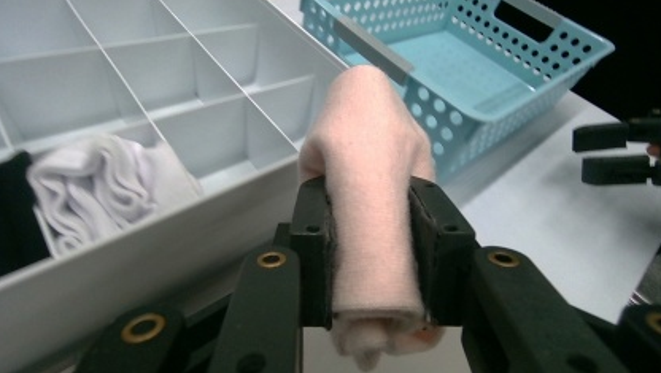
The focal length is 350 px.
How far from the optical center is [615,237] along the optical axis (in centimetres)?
29.8

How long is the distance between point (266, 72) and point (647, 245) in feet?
1.204

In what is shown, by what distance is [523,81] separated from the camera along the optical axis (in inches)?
17.73

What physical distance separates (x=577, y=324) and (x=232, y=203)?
0.448ft

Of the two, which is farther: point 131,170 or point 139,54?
point 139,54

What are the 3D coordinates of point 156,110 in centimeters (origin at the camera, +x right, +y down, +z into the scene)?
(-13.9, -6.1, 27.4)

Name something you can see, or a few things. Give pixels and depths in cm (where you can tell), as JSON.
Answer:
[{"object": "rolled pink cloth", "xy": [371, 178], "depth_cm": 8.8}, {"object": "blue basket", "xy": [471, 49], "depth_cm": 47.9}, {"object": "black cloth", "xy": [10, 223]}, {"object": "white compartment box", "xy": [191, 210], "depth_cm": 14.0}, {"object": "white cloth", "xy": [96, 181], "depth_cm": 15.9}]

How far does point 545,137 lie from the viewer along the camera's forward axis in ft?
1.243

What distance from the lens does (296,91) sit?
25.4 centimetres

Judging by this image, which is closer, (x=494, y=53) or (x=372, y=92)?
(x=372, y=92)

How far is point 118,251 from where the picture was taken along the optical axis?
0.130 metres

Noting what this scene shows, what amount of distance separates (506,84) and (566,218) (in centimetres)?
20.8

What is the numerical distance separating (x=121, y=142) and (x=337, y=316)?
15.8 centimetres

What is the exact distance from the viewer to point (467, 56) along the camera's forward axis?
1.517 ft

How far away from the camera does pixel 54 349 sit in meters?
0.154

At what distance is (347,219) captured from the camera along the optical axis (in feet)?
0.278

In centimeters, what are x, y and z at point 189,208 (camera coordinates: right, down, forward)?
(-5.7, 0.9, 13.9)

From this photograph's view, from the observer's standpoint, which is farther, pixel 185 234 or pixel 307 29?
pixel 307 29
